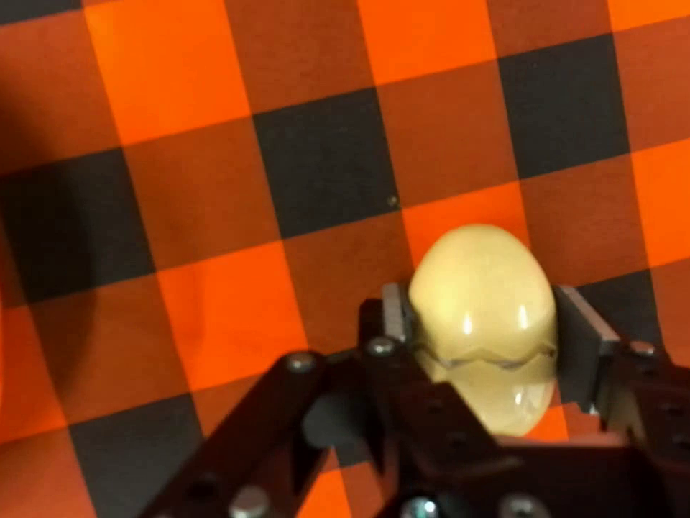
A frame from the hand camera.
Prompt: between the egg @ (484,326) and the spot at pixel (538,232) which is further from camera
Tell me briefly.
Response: The spot at pixel (538,232), by depth.

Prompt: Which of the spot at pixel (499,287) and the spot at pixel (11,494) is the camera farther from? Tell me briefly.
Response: The spot at pixel (11,494), by depth.

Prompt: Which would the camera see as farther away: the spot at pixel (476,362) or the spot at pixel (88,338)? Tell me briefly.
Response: The spot at pixel (88,338) is further.

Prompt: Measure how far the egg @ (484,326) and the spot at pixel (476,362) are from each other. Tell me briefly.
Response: About 1.0 cm apart.

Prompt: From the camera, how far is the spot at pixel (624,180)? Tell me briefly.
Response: The depth is 18.1 cm.

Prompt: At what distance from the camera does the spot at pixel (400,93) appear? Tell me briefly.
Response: Around 17.5 cm.

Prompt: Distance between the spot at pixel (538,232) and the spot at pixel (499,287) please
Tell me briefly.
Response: Estimated: 4.5 cm.

